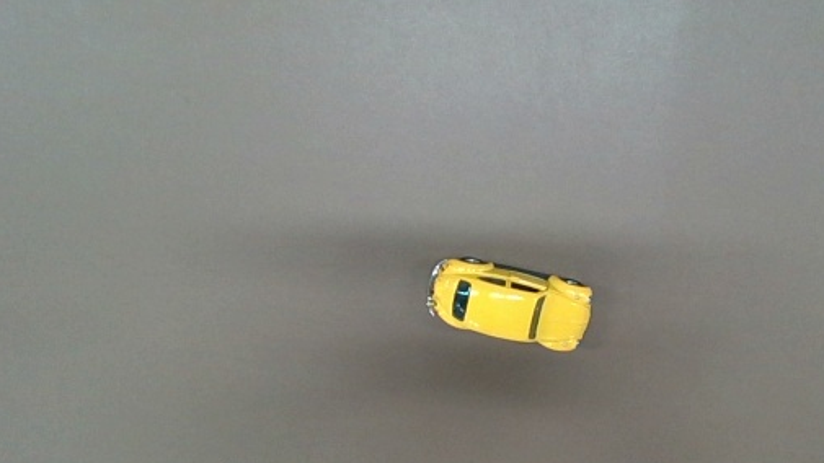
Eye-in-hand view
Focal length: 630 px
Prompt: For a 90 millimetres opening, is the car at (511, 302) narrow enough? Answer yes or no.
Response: yes

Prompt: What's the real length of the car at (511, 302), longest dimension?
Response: 108 millimetres

